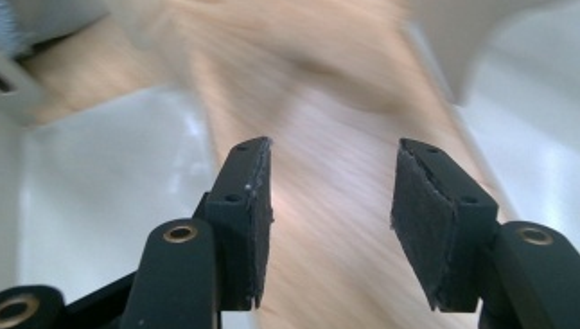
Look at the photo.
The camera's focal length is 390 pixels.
Pixel (70, 83) — depth? (in centimeters) Format: JSON
=> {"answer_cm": 20.1}
What is the Euclidean distance between pixel (239, 133) and pixel (205, 169)? (in centimeters) Format: JSON
=> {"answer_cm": 2.2}
Depth of pixel (239, 133) from the viewer? (in centimeters) Format: JSON
=> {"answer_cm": 17.3}
Camera distance of pixel (480, 6)? (in centimeters) Format: JSON
=> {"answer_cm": 18.7}
Estimate the camera's range to pixel (15, 88). (in centimeters) Format: JSON
=> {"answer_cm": 19.0}
Quick one: depth of pixel (6, 171)? (in centimeters) Format: JSON
=> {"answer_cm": 17.4}
